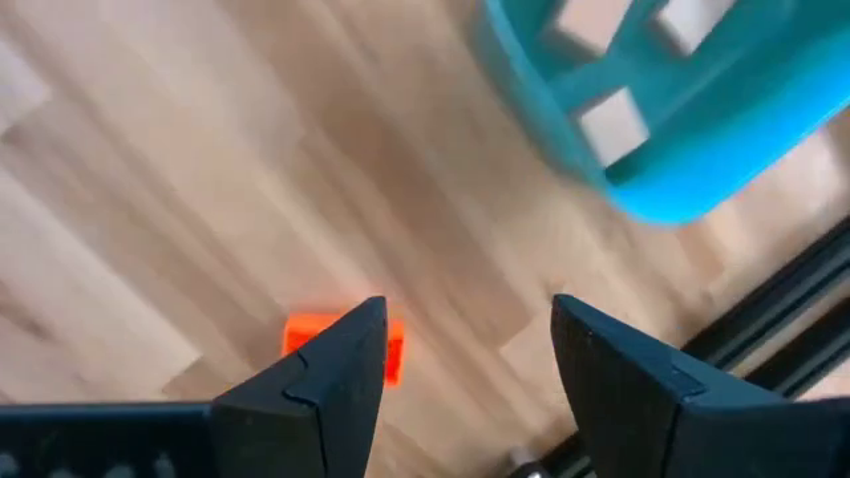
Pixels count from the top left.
Operator: Which way should the pale tan block at (615, 130) be pushed to move it toward the middle of the photo, left or right?
Robot: Left
Operator: Is 'go right' good advice for getting the gripper to the pale tan block at (615, 130), judging by the camera view?
Robot: Yes
Operator: With pixel rows counted downward from the top edge, which has the smaller row number, the orange block at (308, 323) or the pale tan block at (615, 130)?
Robot: The pale tan block
